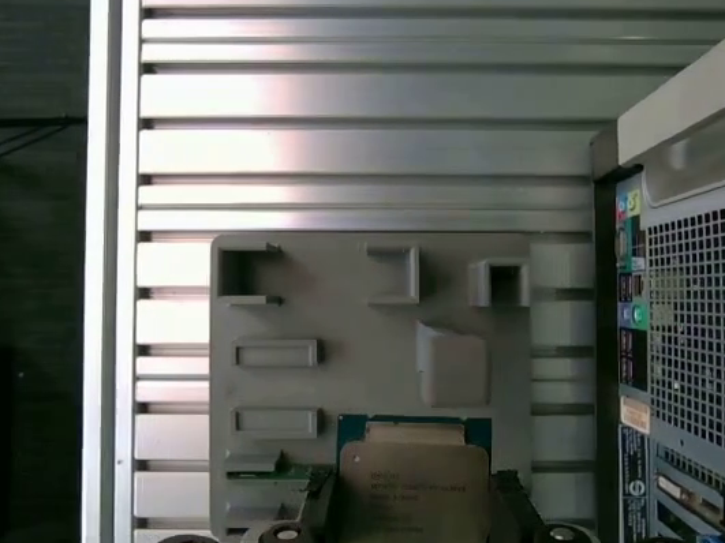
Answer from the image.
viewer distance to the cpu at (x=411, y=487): 15.1 cm
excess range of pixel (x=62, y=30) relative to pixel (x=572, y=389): 91.4 cm
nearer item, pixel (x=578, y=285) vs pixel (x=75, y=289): pixel (x=578, y=285)
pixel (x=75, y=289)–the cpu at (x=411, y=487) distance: 127.5 cm
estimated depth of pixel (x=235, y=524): 34.2 cm
